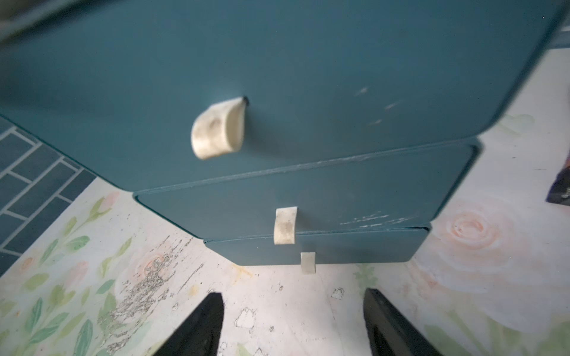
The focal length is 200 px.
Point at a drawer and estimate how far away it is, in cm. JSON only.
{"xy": [377, 190], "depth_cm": 10.8}
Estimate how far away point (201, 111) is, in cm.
7.5
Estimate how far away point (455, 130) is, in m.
0.075
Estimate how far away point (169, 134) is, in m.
0.085
